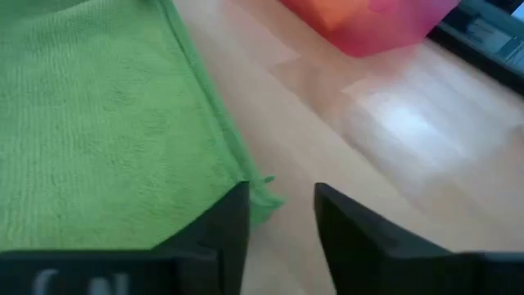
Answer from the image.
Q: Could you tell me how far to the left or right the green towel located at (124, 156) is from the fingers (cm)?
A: left by 8.0 cm
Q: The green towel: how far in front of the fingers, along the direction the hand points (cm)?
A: 2.5 cm
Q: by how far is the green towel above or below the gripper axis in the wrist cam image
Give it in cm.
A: up by 0.6 cm
